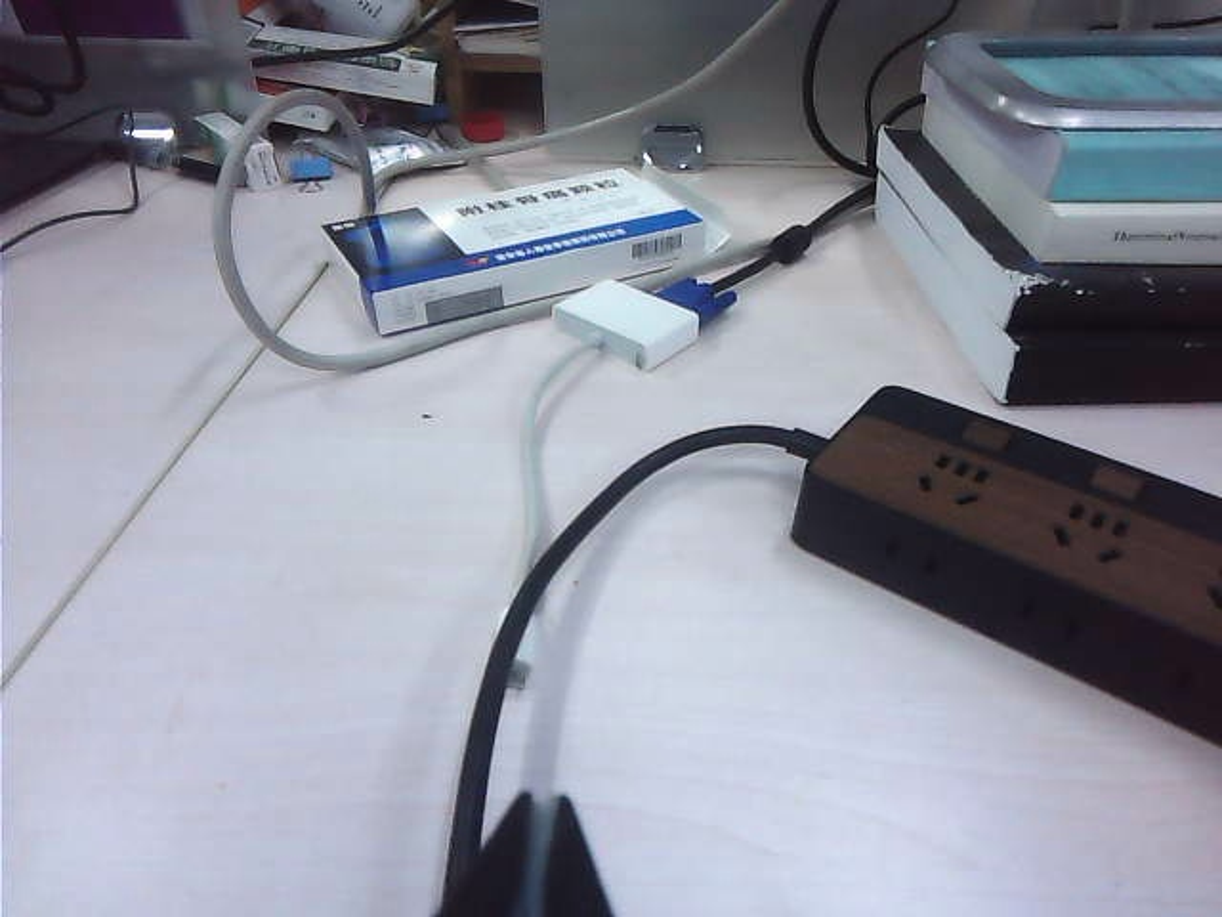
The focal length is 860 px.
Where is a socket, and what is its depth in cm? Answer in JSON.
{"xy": [1079, 558], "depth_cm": 25.4}
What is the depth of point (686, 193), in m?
0.56
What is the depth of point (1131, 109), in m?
0.36
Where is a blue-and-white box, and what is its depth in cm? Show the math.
Pixel: (485, 253)
Edge pixels: (357, 279), (690, 210)
Size in the image = √((690 − 357)² + (279 − 210)²) = 340 px
Physical size ≈ 18.6 cm
Depth = focal length × physical size / size in the image = 860 × 18.6 / 340 = 47.0 cm
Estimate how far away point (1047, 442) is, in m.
0.30
